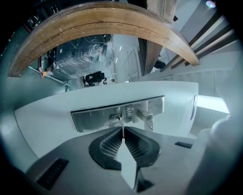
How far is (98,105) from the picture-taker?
15.1 cm

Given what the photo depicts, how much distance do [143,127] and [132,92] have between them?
137 millimetres

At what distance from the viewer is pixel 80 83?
2147 mm

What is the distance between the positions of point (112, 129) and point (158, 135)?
7.0cm

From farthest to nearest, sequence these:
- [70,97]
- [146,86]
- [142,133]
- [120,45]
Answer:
[120,45] → [146,86] → [70,97] → [142,133]

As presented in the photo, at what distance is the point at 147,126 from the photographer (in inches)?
5.32

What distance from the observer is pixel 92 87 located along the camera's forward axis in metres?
0.144

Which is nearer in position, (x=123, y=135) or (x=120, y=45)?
(x=123, y=135)

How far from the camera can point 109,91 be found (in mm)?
156

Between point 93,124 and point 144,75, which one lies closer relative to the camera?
point 93,124

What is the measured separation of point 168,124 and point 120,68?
4.407 m

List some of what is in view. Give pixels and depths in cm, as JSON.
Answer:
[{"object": "keyhole", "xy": [118, 118], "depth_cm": 16.3}, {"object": "lock plate", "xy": [91, 119], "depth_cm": 14.8}]

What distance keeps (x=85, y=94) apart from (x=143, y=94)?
0.175 meters

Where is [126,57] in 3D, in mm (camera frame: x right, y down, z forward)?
(258, -2325, 2957)

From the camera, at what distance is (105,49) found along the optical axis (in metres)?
0.546

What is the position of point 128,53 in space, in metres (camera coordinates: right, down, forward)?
(0.369, -2.422, 2.699)

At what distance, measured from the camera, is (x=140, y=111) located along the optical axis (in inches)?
6.17

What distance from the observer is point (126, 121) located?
17.3 centimetres
